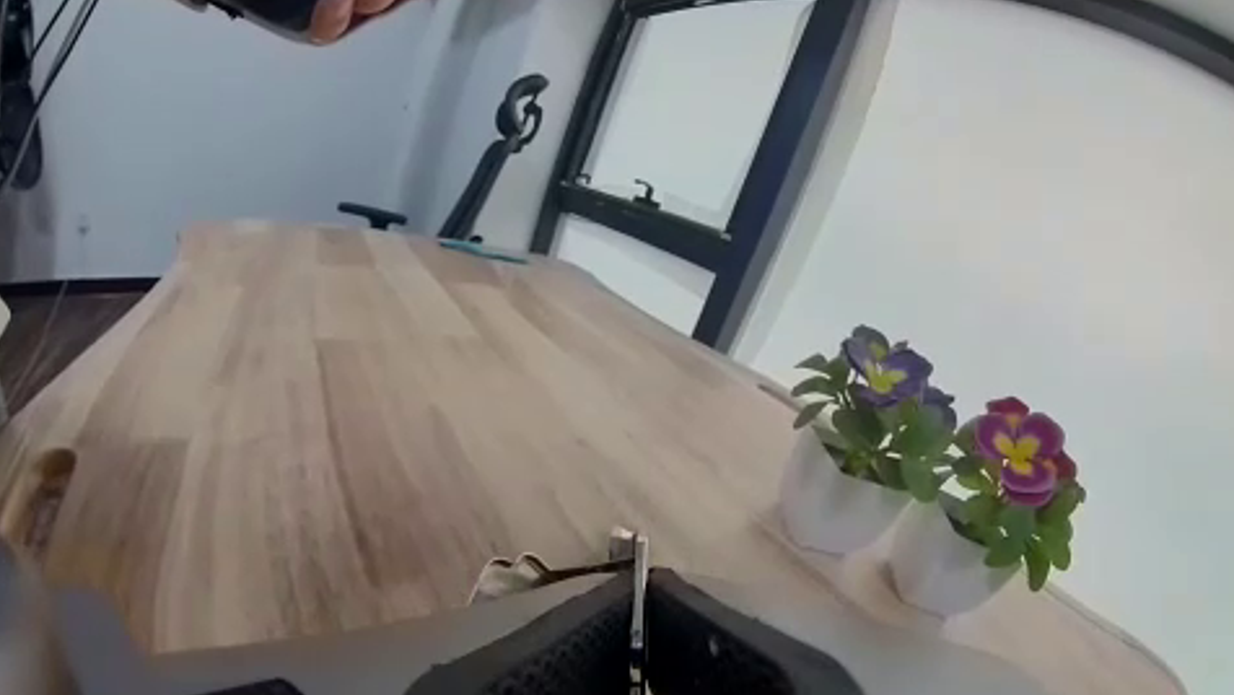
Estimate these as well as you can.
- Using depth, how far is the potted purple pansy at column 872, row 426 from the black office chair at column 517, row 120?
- 110.5 cm
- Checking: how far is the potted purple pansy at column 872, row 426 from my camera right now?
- 19.7 cm
